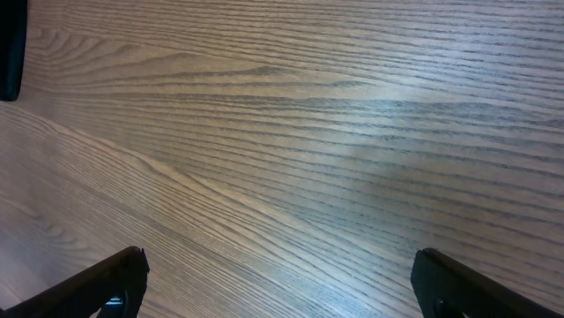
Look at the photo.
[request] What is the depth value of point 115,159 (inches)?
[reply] 14.0 inches.
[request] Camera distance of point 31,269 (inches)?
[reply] 19.5 inches.
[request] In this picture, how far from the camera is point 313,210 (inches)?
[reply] 9.6 inches.
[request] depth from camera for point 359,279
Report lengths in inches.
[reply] 9.2 inches.
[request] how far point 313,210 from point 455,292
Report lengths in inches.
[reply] 6.7 inches.
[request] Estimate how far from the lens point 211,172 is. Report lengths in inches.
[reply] 11.3 inches.
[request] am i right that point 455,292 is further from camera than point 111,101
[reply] No.
